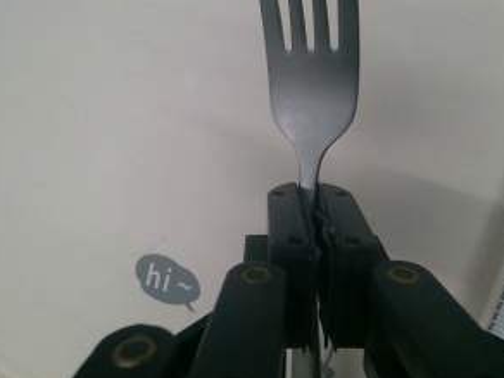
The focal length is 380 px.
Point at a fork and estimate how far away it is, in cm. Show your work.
Pixel: (313, 75)
Edges: (270, 94), (356, 94)
Size in pixels = 356 - 270 = 86 px
Physical size ~ 2.1 cm
Distance from the camera = focal length * physical size / size in pixels = 380 * 2.1 / 86 = 9.3 cm
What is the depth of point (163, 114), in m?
0.170
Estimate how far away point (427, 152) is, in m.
0.138
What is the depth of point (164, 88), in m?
0.171
